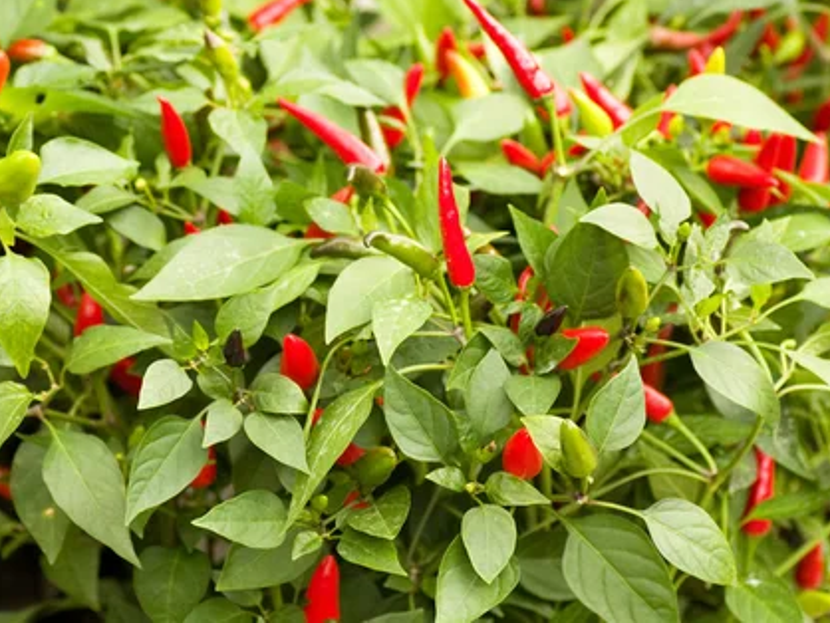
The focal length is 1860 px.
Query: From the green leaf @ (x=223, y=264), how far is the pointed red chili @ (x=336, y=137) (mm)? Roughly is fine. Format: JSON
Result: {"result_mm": 68}
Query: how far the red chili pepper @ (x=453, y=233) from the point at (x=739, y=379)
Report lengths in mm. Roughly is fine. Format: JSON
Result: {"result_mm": 92}
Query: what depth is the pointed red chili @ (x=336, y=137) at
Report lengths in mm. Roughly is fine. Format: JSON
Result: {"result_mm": 596}
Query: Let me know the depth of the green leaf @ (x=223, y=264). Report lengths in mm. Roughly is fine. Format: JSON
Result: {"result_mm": 550}
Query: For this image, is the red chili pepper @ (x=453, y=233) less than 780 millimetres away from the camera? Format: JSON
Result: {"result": true}
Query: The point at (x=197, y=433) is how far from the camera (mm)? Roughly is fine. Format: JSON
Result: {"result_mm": 538}
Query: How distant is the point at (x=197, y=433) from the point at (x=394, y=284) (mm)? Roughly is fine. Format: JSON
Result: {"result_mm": 71}
